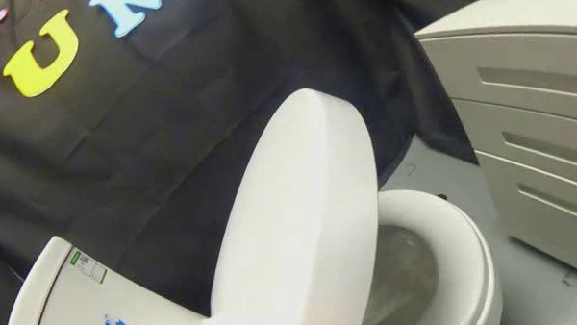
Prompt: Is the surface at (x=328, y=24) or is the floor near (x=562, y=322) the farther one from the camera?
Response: the surface at (x=328, y=24)

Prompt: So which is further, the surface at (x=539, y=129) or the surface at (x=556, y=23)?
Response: the surface at (x=539, y=129)

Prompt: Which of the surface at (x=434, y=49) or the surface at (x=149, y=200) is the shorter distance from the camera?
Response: the surface at (x=434, y=49)

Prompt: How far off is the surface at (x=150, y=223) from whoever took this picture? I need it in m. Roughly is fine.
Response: 1.03 meters

